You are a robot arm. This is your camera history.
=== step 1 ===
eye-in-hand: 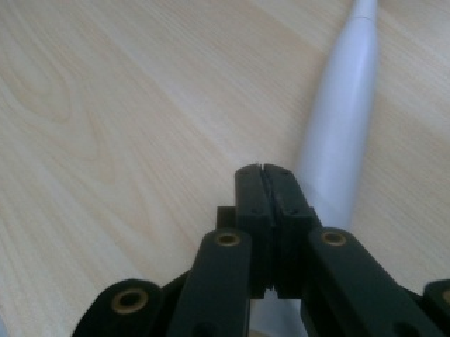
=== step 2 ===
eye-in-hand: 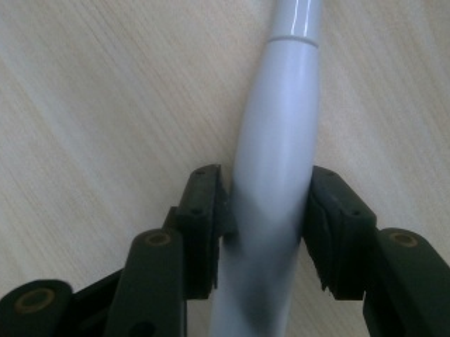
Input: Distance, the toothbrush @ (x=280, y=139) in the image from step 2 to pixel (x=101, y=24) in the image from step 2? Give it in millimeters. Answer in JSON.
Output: {"result_mm": 78}
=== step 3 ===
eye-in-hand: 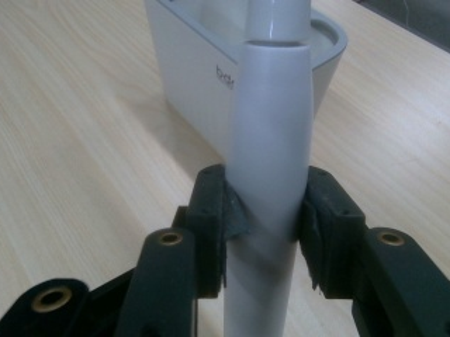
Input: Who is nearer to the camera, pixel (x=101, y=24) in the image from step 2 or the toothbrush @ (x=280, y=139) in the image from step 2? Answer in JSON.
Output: {"result": "toothbrush @ (x=280, y=139) in the image from step 2"}
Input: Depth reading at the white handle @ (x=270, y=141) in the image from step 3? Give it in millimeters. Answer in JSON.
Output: {"result_mm": 81}
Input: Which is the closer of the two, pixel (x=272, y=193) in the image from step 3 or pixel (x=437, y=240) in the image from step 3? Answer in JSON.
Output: {"result": "pixel (x=272, y=193) in the image from step 3"}
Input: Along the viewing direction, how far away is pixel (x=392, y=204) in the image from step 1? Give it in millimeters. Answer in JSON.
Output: {"result_mm": 130}
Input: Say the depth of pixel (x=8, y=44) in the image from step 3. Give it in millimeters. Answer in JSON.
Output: {"result_mm": 348}
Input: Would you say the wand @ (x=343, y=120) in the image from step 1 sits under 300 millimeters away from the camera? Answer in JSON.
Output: {"result": true}
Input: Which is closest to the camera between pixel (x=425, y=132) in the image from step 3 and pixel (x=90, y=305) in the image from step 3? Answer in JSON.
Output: {"result": "pixel (x=90, y=305) in the image from step 3"}
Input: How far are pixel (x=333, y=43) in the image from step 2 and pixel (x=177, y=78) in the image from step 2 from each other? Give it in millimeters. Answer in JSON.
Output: {"result_mm": 58}
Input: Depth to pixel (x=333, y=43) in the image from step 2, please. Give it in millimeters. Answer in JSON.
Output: {"result_mm": 109}
